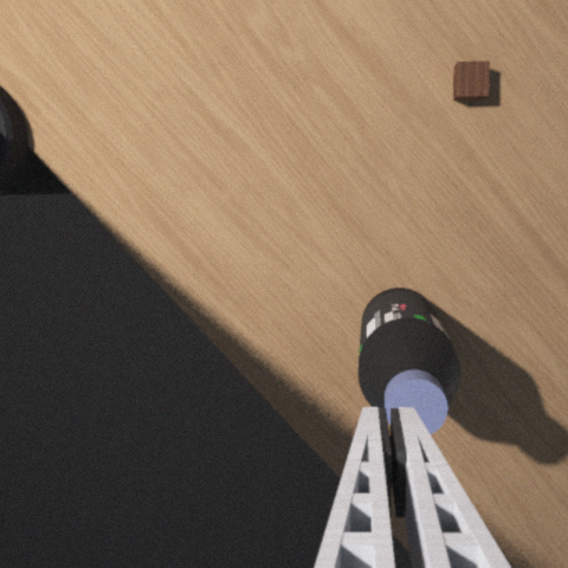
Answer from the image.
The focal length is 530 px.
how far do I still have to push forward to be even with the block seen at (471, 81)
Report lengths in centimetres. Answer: about 25.6 centimetres
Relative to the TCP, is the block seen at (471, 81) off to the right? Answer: yes
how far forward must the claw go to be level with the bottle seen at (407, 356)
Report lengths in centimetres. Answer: about 13.7 centimetres
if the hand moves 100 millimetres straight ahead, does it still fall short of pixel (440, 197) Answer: yes
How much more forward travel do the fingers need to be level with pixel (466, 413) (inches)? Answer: about 10.4 inches
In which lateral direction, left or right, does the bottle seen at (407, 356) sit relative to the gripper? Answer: right
